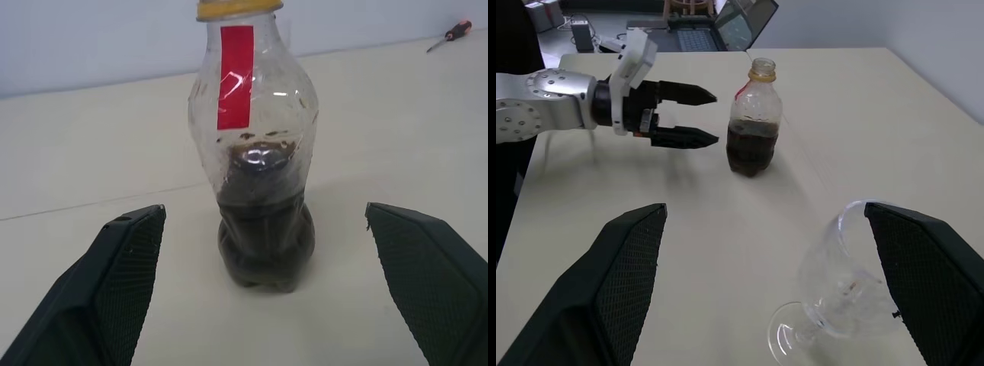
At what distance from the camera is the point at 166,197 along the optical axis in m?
0.270

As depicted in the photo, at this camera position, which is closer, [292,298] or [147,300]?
[147,300]

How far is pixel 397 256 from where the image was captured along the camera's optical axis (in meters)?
0.083

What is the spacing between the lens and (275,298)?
18.0 centimetres

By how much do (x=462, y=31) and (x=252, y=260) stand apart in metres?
0.643

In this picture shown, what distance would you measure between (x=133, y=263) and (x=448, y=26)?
0.733 m

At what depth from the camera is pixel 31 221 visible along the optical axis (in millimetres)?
263

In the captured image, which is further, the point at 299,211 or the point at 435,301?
the point at 299,211

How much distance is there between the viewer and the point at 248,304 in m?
0.178

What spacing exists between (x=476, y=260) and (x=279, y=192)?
0.093 metres

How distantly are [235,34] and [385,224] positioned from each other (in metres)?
0.087

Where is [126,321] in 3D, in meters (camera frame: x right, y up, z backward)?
(-0.027, -0.032, -0.069)

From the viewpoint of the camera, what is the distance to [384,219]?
93 mm

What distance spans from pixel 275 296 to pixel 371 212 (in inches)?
4.01

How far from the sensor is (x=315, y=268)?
0.635 ft

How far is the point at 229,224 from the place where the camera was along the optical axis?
0.168 metres

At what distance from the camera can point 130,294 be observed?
71 mm

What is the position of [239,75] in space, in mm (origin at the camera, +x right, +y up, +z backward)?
(-1, 44, -121)

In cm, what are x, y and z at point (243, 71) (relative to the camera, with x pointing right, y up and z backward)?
(0.0, 4.5, -12.1)

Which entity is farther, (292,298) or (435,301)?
(292,298)
